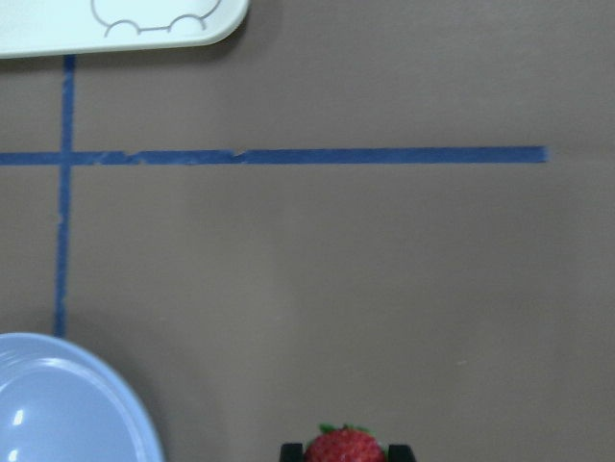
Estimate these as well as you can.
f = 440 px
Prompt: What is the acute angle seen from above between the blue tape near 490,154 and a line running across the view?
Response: Approximately 2°

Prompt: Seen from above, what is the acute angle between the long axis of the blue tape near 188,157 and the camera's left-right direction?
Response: Approximately 2°

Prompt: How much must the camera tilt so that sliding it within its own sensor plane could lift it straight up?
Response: Approximately 78°

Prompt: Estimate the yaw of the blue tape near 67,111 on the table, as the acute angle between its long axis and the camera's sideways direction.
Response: Approximately 89°

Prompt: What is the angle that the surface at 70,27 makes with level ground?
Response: Approximately 3°

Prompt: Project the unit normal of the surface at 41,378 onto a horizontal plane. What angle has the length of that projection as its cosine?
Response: Approximately 86°

